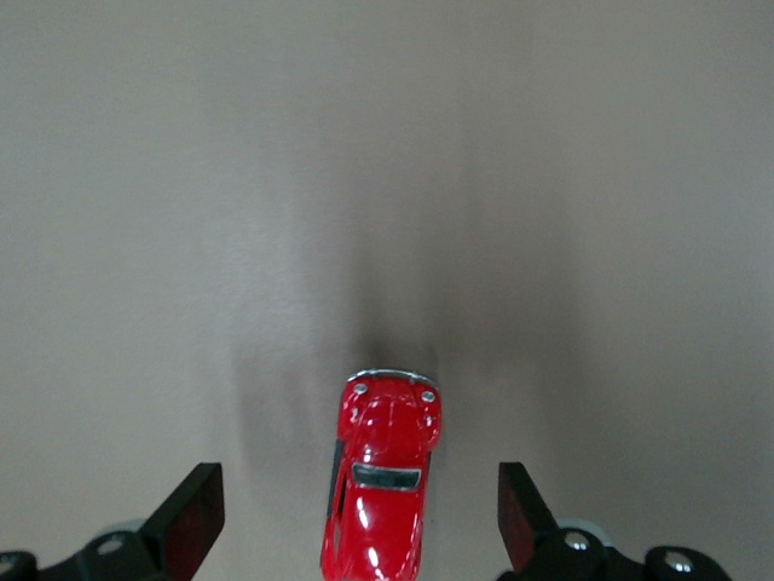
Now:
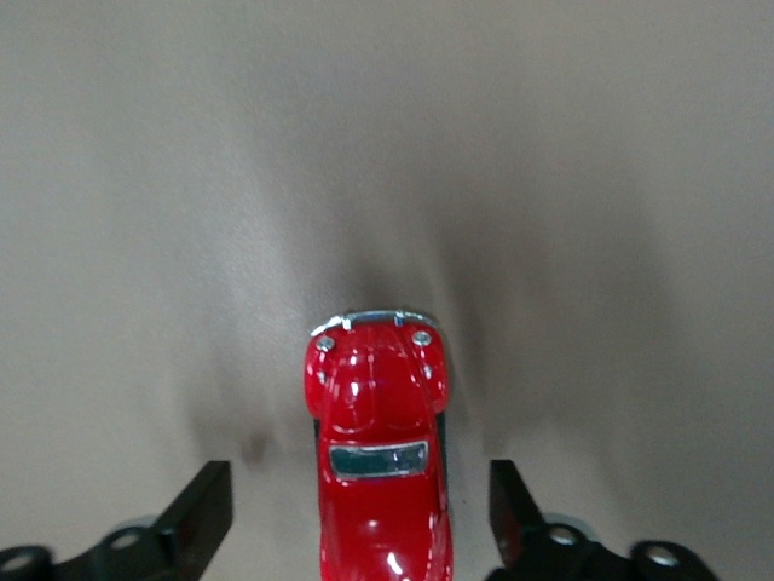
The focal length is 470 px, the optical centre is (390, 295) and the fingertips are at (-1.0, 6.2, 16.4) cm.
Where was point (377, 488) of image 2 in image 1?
[382, 497]
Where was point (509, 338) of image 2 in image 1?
[480, 397]
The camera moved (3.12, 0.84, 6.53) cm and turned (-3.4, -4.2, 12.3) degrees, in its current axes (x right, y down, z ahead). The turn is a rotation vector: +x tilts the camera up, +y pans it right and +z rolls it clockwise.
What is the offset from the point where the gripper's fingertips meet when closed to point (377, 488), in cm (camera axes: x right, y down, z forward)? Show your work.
Same point in image 1: (382, 497)
Lens distortion: small
With the camera's turn undone = (382, 497) rotated by (3.4, 4.2, -12.3) degrees = (456, 459)
Parallax in x = 456 - 377 = 79 px
Pixels from centre = 456 - 390 = 66 px
Depth = (focal length · move right - pixels from centre · move ahead) / parallax = (470 · 3.12 - 66 · 6.53) / 79 = (1466.4 - 430.98) / 79 = 1035.42 / 79 = 13.1 cm
Right of the camera = (x - centre x) · depth / focal length = (377 - 390) · 13.1 / 470 = -0.4 cm
Down from the camera = (y - centre y) · depth / focal length = (488 - 295) · 13.1 / 470 = 5.4 cm
Offset = (right, down, depth) - fingertips = (-0.4, 5.4, 13.1) - (-1.0, 6.2, 16.4) = (0.6, -0.8, -3.3) cm
Would the fingertips close on that exact spot? maybe
